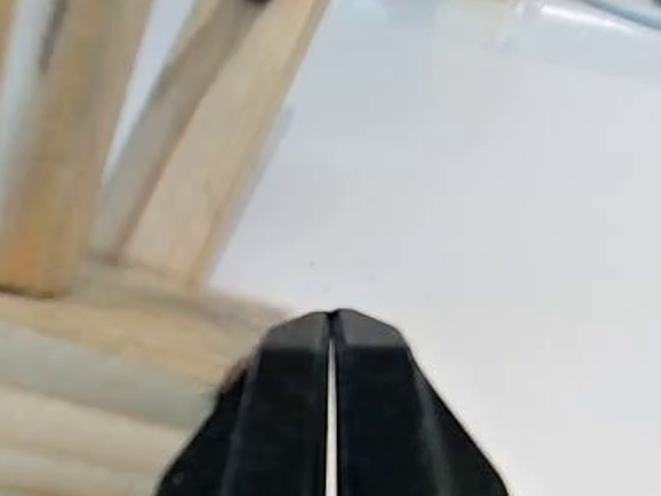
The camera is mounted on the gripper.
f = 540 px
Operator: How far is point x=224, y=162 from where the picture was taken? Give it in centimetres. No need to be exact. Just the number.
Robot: 14
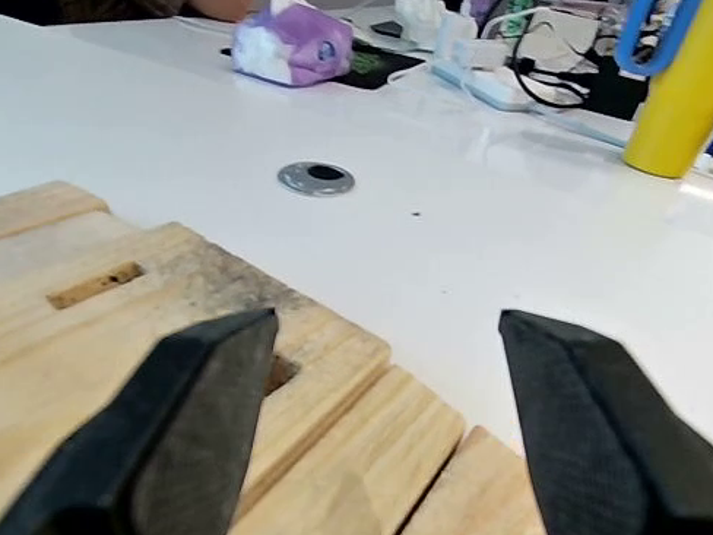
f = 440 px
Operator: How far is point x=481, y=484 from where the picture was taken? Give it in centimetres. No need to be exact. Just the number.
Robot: 13
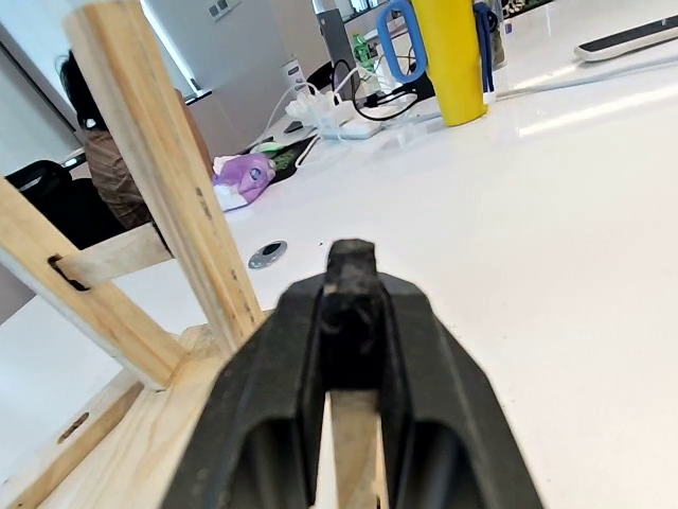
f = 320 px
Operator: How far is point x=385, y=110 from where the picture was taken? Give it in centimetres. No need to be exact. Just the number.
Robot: 72
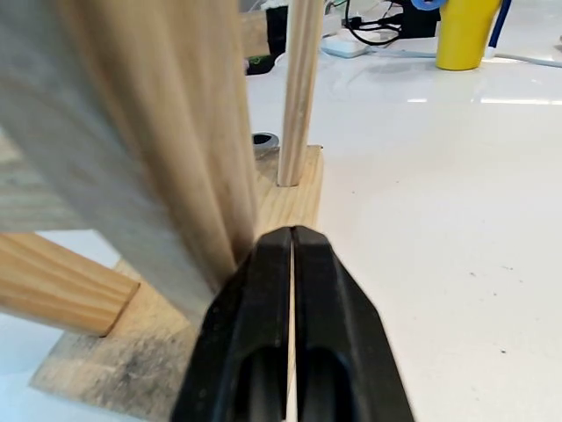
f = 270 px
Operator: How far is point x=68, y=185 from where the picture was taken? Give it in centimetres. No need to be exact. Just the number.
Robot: 6
